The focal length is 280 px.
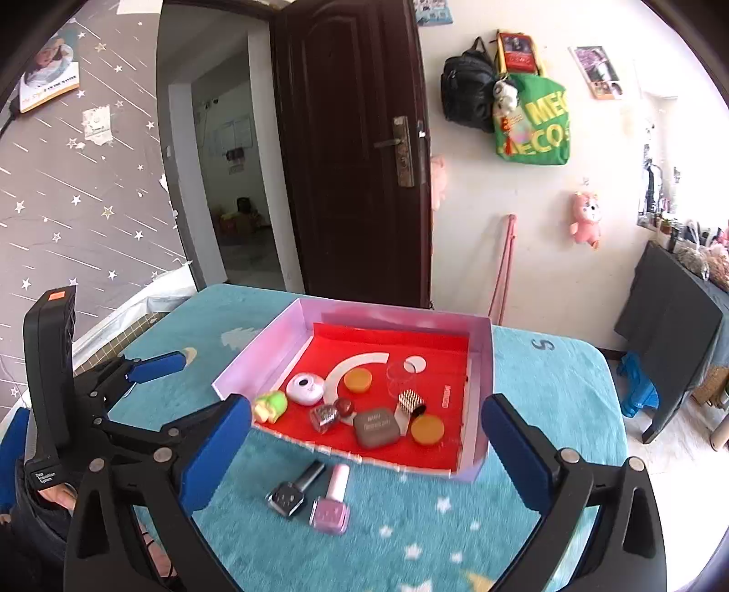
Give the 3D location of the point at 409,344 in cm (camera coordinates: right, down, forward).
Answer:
(6.7, 4.4, 41.9)

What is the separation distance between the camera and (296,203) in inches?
52.70

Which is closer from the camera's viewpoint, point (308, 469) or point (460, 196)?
point (308, 469)

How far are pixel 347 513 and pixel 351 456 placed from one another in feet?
0.193

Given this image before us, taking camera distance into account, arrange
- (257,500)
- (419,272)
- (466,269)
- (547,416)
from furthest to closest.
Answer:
(466,269) → (419,272) → (547,416) → (257,500)

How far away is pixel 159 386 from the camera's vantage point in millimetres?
387

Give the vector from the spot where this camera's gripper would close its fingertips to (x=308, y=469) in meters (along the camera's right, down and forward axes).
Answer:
(-0.061, 0.125, 0.129)

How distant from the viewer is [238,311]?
58.1 cm

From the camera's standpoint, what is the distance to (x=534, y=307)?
48.59 inches

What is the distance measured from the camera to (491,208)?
108.3 centimetres

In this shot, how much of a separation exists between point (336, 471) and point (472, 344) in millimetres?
258

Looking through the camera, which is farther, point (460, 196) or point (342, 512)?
point (460, 196)

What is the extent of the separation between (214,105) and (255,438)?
523.2 cm

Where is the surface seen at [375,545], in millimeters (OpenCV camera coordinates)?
(10, 213, 194)

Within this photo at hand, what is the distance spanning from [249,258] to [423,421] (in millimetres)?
3329

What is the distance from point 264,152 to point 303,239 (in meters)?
0.584

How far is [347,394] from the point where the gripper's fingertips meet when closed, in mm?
243

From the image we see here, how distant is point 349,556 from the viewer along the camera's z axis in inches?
7.32

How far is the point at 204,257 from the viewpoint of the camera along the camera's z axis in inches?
83.66

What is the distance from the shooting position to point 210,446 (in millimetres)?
71

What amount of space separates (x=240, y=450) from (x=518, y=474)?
32.2cm

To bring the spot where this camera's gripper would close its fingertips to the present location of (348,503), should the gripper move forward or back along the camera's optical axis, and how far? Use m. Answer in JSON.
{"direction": "forward", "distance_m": 0.106}

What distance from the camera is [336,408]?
0.314 metres

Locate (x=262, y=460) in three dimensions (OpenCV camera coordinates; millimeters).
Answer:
(-121, 170, 282)

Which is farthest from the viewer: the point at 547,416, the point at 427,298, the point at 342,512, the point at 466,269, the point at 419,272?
the point at 466,269

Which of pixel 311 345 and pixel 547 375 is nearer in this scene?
pixel 547 375

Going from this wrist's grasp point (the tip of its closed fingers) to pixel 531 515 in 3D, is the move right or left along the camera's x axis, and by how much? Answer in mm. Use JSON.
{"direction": "right", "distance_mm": 164}
